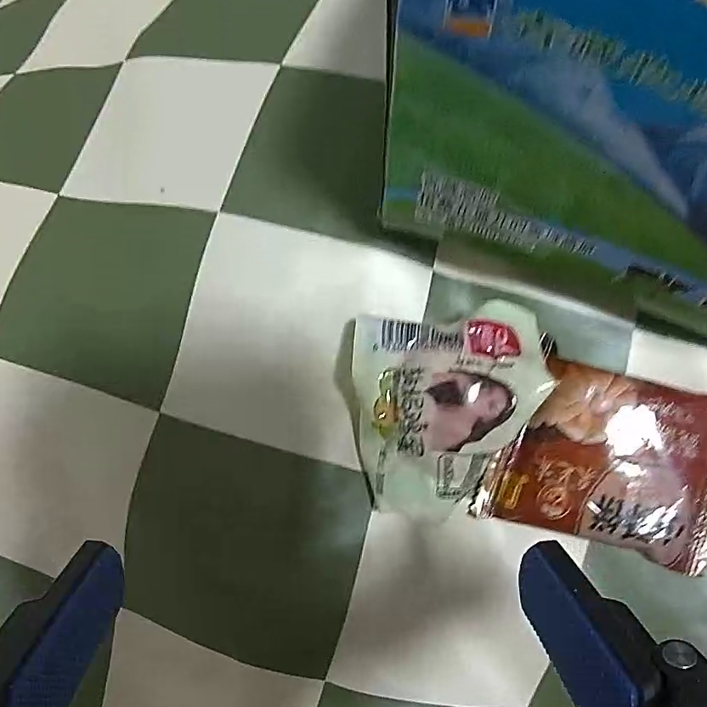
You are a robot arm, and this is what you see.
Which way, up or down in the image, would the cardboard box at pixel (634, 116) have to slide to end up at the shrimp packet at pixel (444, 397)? down
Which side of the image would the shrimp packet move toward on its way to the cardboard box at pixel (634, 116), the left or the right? right
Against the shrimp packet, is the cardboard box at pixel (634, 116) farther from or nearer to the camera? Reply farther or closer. closer
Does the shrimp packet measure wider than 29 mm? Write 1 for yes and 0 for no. 1
